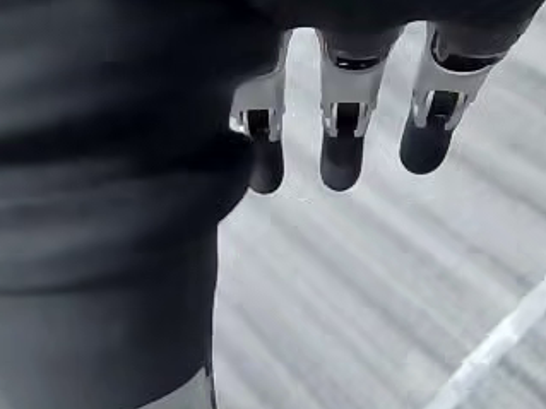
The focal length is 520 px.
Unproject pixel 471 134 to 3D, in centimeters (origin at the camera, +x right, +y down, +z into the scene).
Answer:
(24.9, -8.5, 66.5)

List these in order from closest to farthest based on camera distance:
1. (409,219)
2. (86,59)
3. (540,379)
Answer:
(86,59)
(540,379)
(409,219)

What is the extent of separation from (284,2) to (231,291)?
0.70m

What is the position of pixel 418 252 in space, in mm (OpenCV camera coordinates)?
(180, 59, 633)

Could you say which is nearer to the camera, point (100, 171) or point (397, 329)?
point (100, 171)

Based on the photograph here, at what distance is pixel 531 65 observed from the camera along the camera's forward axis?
2.178ft

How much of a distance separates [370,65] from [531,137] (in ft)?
1.82

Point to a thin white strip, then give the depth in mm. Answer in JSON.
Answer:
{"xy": [469, 373], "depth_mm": 546}

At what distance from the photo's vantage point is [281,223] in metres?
0.74

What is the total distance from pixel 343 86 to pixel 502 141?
0.55m

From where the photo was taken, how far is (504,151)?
25.06 inches

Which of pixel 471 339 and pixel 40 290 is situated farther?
pixel 471 339

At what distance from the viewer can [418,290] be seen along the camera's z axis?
612 millimetres

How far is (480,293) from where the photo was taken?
57.9 centimetres

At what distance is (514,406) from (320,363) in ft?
0.75

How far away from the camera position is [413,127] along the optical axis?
162 millimetres

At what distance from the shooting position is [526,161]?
0.62 m

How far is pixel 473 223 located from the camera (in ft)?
2.02
